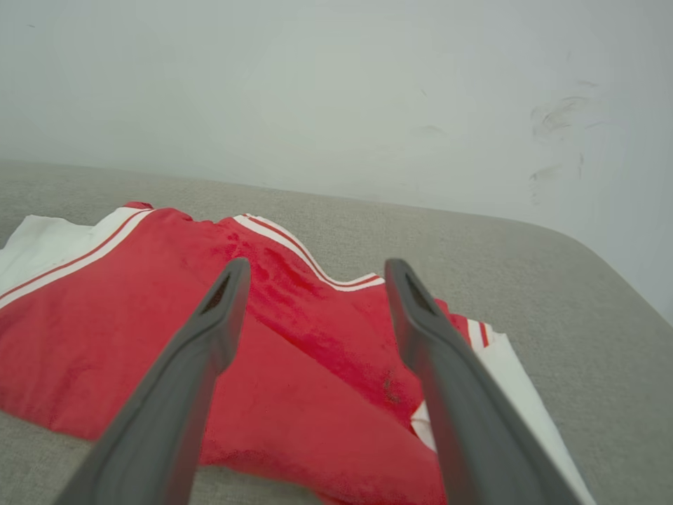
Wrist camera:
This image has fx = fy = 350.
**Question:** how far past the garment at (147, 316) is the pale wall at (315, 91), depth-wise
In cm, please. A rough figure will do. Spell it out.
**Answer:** thirty-five centimetres

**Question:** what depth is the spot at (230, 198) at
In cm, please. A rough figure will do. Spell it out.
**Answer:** forty centimetres

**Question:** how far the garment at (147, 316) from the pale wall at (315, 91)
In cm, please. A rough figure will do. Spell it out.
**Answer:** forty-six centimetres

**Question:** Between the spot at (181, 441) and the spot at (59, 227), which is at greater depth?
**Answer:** the spot at (59, 227)

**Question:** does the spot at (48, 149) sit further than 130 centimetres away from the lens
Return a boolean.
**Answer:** false

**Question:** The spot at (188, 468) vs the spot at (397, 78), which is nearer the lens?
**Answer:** the spot at (188, 468)

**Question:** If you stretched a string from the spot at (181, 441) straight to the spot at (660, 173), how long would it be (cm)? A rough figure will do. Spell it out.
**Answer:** eighty centimetres

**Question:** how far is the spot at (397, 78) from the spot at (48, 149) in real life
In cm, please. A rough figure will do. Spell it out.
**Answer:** sixty-four centimetres

